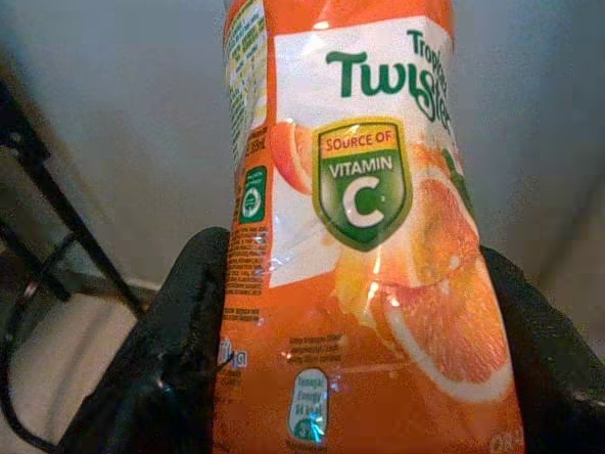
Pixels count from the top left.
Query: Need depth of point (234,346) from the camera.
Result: 6 centimeters
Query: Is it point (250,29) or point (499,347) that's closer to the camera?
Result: point (499,347)
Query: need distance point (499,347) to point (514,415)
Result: 1 centimeter
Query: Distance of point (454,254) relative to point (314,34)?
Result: 5 centimeters
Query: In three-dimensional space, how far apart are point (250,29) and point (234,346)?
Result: 6 centimeters
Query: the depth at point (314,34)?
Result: 7 centimeters
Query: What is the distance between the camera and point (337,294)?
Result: 6 centimeters
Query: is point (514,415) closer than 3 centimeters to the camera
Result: no
